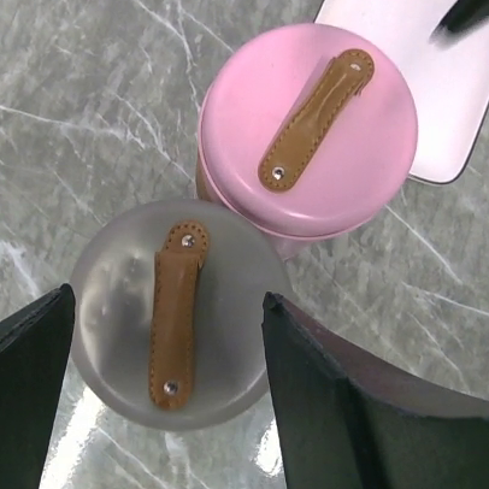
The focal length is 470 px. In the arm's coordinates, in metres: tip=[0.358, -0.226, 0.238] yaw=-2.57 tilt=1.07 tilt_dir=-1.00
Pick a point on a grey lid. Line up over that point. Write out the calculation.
Grey lid: pixel (111, 281)
Going straight down, the gripper lands at: (172, 309)
Error right in the image ≈ -0.027 m
Error up in the image ≈ 0.013 m
Image right, in the arm's axes = (cos(yaw), sin(yaw)) = (cos(-2.57), sin(-2.57)) = (-0.841, -0.541)
Image up, in the arm's axes = (-sin(yaw), cos(yaw)) = (0.541, -0.841)
Move = error right * image right + error up * image up = -0.027 * (-0.841, -0.541) + 0.013 * (0.541, -0.841) = (0.030, 0.004) m
Goal = tip + move = (0.358, -0.226) + (0.030, 0.004) = (0.388, -0.222) m
Distance to move = sqrt(0.030^2 + 0.004^2) = 0.030 m
Lined up already (within 0.02 m)? 0.030 >= 0.02, so no
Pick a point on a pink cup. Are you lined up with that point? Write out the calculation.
Pink cup: pixel (358, 169)
Going straight down, the gripper lands at: (172, 309)
Error right in the image ≈ 0.087 m
Error up in the image ≈ 0.068 m
Image right, in the arm's axes = (cos(yaw), sin(yaw)) = (cos(-2.57), sin(-2.57)) = (-0.841, -0.541)
Image up, in the arm's axes = (-sin(yaw), cos(yaw)) = (0.541, -0.841)
Move = error right * image right + error up * image up = 0.087 * (-0.841, -0.541) + 0.068 * (0.541, -0.841) = (-0.036, -0.104) m
Goal = tip + move = (0.358, -0.226) + (-0.036, -0.104) = (0.322, -0.330) m
Distance to move = sqrt((-0.036)^2 + (-0.104)^2) = 0.110 m
Lined up (within 0.02 m)? 0.110 >= 0.02, so no
